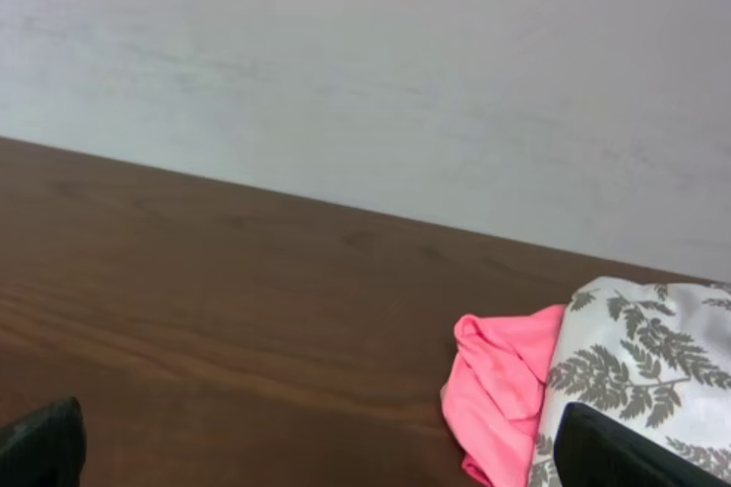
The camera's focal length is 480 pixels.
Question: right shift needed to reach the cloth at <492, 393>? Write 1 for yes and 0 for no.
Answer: 1

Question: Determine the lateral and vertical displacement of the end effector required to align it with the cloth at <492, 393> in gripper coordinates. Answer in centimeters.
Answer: right by 11.4; down by 14.0

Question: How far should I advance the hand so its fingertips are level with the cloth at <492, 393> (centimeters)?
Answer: 18.3

